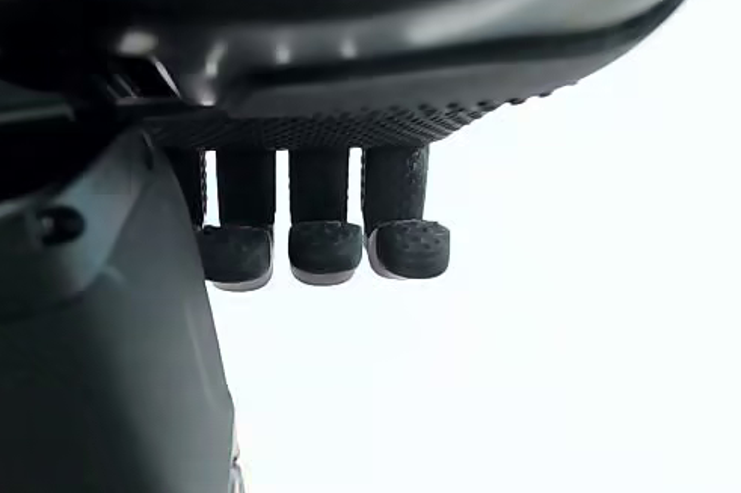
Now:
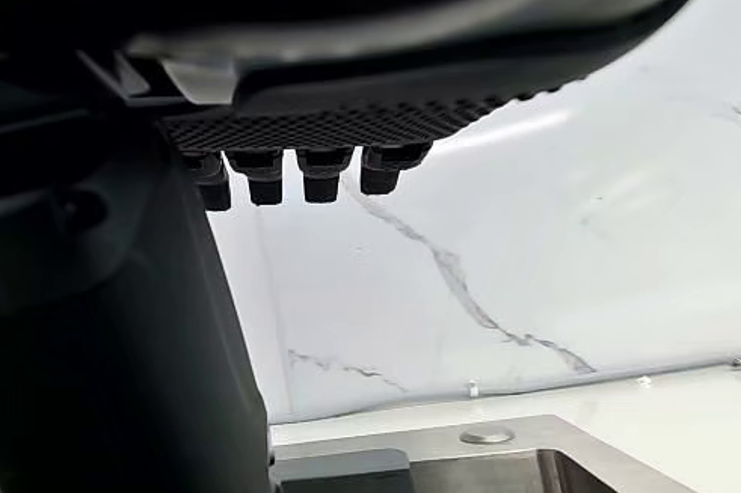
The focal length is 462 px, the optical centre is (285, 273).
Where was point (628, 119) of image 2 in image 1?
[674, 278]
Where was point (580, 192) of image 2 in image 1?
[613, 334]
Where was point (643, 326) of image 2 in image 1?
[654, 485]
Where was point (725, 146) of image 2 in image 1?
out of view
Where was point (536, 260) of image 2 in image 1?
[557, 388]
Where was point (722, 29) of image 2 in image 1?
out of view
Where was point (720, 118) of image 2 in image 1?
out of view
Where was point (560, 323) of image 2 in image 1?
[569, 458]
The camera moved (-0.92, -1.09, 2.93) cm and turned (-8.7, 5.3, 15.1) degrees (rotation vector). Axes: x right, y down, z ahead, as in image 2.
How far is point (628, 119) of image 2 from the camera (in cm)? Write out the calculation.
Same point in image 1: (674, 278)
Lens distortion: small
Without the rotation = (674, 278) rotated by (8.7, -5.3, -15.1) degrees = (595, 118)
Parallax in x = 595 - 628 = -33 px
Pixels from centre = 595 - 285 = 310 px
Depth = (focal length · move right - pixels from centre · move ahead) / parallax = (462 · (-0.92) - 310 · 2.93) / (-33) = (-425.04 - 908.3) / (-33) = -1333.34 / (-33) = 40.4 cm
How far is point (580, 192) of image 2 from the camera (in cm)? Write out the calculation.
Same point in image 1: (613, 334)
Lens distortion: small
Without the rotation = (613, 334) rotated by (8.7, -5.3, -15.1) degrees = (550, 185)
Parallax in x = 550 - 580 = -30 px
Pixels from centre = 550 - 285 = 265 px
Depth = (focal length · move right - pixels from centre · move ahead) / parallax = (462 · (-0.92) - 265 · 2.93) / (-30) = (-425.04 - 776.45) / (-30) = -1201.49 / (-30) = 40.0 cm
